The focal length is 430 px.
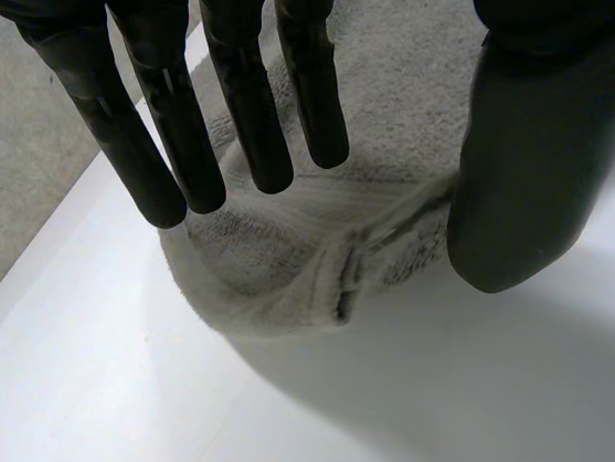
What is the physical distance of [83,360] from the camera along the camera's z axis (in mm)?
301

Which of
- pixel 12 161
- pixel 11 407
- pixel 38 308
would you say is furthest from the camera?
pixel 12 161

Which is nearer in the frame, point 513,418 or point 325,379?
point 513,418

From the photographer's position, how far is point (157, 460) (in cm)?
20.5

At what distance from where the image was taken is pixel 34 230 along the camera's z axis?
23.49 inches

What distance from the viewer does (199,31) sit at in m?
0.626

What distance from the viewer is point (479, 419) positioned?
0.138 metres

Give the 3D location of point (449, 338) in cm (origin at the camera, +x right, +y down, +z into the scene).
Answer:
(5.2, 3.9, 15.8)

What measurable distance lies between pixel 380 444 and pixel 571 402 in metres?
0.062

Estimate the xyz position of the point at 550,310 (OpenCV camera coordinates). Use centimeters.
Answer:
(8.1, 2.7, 14.5)

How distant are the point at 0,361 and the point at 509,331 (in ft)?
1.529

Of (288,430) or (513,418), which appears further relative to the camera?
(288,430)

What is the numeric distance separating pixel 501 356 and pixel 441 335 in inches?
0.88

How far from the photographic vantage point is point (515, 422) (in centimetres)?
13.3

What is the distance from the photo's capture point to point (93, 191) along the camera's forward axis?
51.9cm

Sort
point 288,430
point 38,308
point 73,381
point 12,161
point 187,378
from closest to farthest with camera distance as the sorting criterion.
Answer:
1. point 288,430
2. point 187,378
3. point 73,381
4. point 38,308
5. point 12,161

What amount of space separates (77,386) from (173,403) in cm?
11.3

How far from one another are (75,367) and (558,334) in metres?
0.303

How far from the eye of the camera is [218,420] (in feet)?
0.642

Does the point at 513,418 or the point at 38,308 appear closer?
the point at 513,418

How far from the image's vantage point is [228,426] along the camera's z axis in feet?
0.627

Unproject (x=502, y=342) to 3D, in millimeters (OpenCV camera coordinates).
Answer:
(67, 38, 148)
